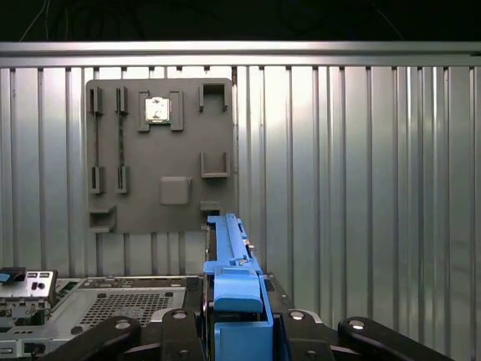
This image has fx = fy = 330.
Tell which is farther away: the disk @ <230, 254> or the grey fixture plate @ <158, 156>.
The grey fixture plate, I'd say.

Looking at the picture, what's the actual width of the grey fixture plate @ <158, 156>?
The grey fixture plate @ <158, 156>: about 20.4 centimeters.

